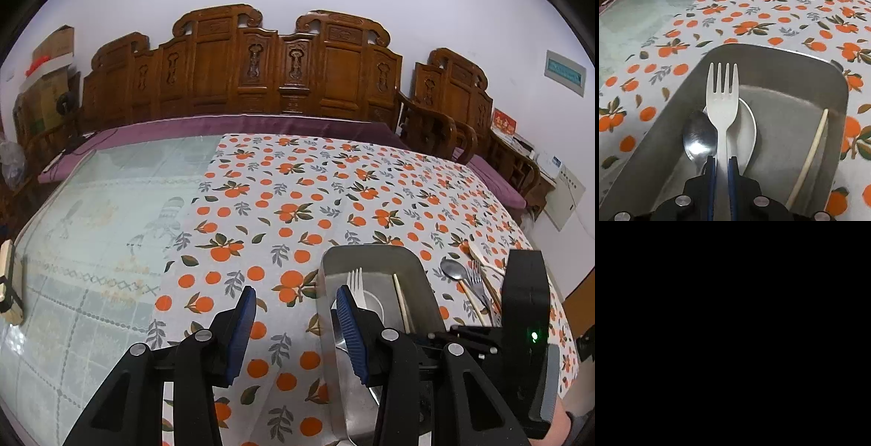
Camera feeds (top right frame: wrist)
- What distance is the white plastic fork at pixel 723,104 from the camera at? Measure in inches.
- 6.2 in
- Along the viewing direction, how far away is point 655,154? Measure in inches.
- 5.4 in
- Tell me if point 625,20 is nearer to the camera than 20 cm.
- Nope
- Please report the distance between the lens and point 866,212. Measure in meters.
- 0.117 m
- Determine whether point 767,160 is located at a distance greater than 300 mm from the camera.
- Nope
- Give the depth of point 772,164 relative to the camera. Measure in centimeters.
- 15.4 cm
